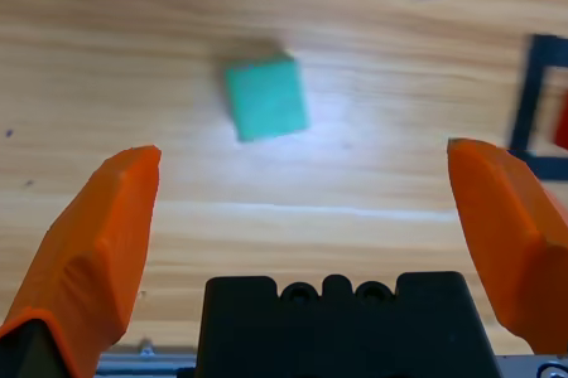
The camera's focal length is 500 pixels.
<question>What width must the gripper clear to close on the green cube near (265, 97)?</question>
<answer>I'd estimate 4.2 centimeters.</answer>
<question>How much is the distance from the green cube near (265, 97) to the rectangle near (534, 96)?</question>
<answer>I get 19.4 centimeters.</answer>
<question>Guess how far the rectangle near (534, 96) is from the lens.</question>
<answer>I'd say 33.7 centimeters.</answer>
